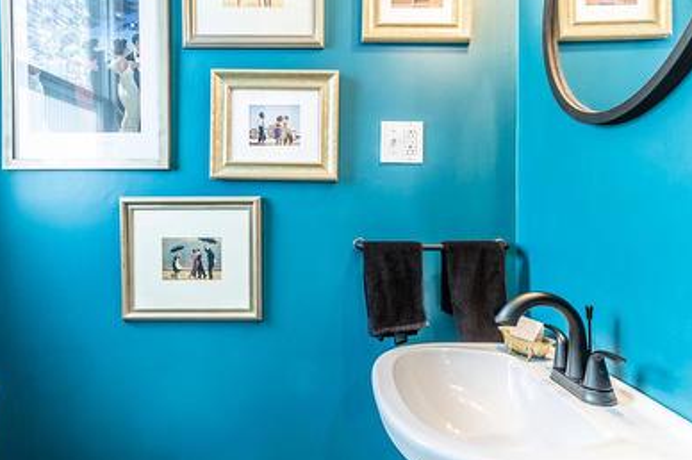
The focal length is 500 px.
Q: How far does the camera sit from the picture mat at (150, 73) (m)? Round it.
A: 1.3 m
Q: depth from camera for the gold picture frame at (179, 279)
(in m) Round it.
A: 1.4 m
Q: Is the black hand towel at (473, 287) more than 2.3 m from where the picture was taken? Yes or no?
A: no
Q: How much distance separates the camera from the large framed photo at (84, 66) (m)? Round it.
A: 1.3 m
